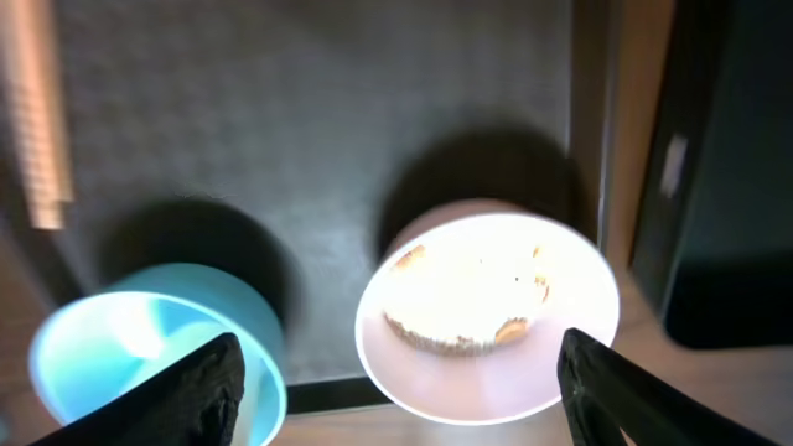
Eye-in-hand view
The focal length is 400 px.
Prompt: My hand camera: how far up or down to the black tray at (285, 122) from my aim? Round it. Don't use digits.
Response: three centimetres up

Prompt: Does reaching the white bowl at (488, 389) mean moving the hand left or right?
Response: right

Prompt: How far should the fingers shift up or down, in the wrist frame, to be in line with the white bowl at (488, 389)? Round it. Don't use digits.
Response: eleven centimetres down

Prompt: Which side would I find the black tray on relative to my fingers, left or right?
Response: left

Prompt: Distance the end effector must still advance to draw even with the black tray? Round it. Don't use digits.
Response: twelve centimetres

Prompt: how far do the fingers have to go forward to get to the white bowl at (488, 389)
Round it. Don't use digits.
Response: ten centimetres

